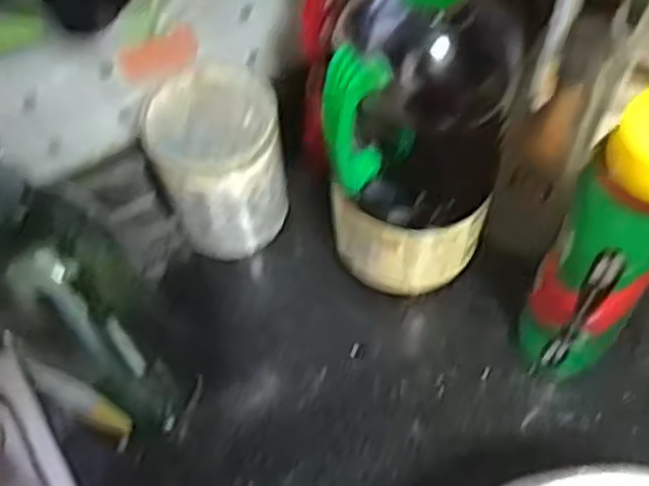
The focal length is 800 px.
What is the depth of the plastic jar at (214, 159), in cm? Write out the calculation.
Opposite edges: (214, 60), (214, 259)
Real size ≈ 13.9 cm
Apparent size = 259 - 60 = 199 px
Distance = focal length × real size / apparent size = 800 × 13.9 / 199 = 55.9 cm
